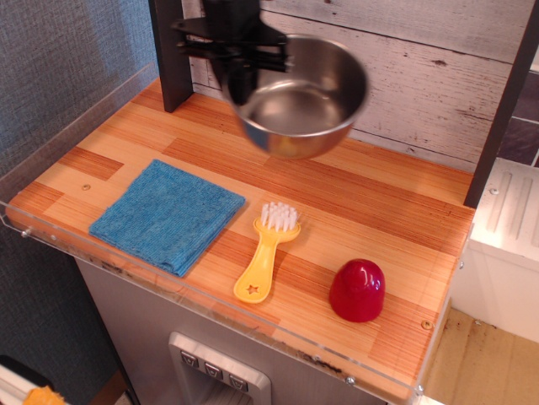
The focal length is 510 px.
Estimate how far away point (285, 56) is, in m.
0.42
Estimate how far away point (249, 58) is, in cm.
42.1
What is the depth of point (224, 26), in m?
0.40
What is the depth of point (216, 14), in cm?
39.6
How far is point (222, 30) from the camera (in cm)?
40.6
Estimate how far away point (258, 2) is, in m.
0.42
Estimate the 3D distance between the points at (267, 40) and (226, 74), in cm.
5.7
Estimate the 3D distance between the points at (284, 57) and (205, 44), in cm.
7.6
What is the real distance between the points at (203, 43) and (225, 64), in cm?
2.9
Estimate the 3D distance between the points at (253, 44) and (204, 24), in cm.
5.4
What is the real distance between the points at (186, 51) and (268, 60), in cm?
8.1
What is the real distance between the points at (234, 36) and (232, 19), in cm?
1.5
